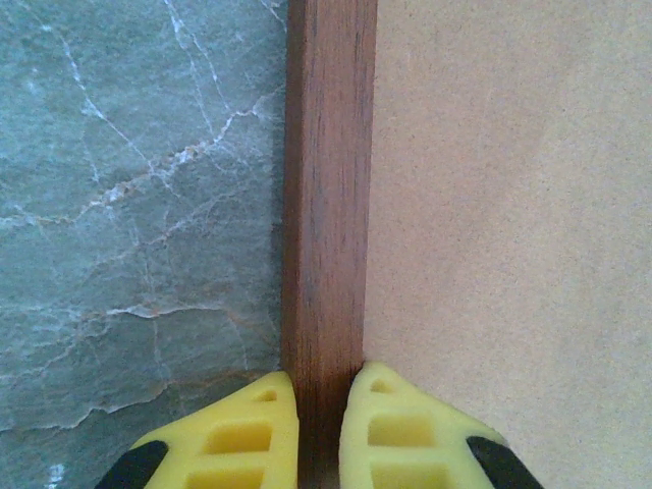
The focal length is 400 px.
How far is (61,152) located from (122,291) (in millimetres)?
31

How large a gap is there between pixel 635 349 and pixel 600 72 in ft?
0.297

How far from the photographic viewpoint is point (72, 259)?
0.268ft

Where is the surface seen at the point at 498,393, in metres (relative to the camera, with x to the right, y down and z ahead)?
(0.053, 0.044, 0.118)

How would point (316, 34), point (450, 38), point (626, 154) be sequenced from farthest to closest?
point (626, 154) > point (450, 38) > point (316, 34)

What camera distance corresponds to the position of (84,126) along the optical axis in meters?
0.080

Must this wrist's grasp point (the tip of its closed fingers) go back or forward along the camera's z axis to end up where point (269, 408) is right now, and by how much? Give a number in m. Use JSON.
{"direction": "back", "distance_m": 0.020}

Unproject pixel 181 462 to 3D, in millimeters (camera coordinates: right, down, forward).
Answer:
(-21, 32, 59)

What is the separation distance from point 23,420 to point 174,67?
80mm

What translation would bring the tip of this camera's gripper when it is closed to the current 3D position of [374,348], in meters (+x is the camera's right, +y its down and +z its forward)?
(0.013, -0.008, 0.011)

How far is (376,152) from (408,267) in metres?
0.031

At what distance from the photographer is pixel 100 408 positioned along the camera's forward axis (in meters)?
0.086

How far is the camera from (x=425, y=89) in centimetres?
10.1

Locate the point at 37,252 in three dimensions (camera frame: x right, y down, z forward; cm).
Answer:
(-5.7, 0.1, 8.0)

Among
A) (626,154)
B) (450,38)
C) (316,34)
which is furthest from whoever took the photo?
(626,154)

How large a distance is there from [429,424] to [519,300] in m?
0.063

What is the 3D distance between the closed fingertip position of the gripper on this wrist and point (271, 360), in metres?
0.015

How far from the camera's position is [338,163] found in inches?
3.26

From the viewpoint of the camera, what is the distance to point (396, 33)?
0.318 ft

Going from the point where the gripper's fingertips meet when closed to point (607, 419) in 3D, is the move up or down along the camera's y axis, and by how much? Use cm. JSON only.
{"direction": "down", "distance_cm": 2.4}

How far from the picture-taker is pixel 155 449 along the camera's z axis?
6.1 centimetres

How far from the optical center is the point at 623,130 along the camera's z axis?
122 mm

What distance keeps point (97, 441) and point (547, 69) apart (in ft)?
0.483

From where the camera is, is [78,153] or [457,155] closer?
[78,153]

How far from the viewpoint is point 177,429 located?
2.61 inches

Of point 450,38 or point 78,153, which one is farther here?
point 450,38
